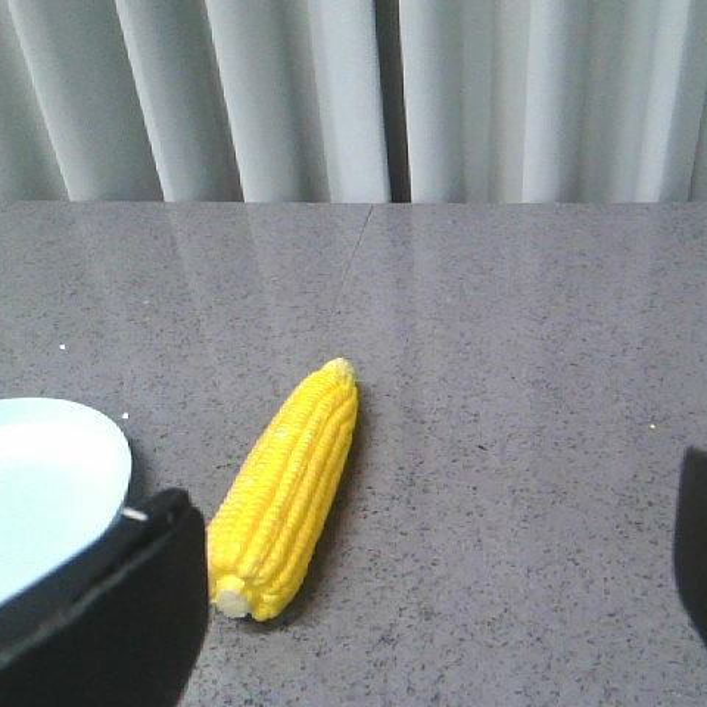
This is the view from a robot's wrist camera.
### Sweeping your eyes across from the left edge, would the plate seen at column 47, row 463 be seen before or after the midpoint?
before

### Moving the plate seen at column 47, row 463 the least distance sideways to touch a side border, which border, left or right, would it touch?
left

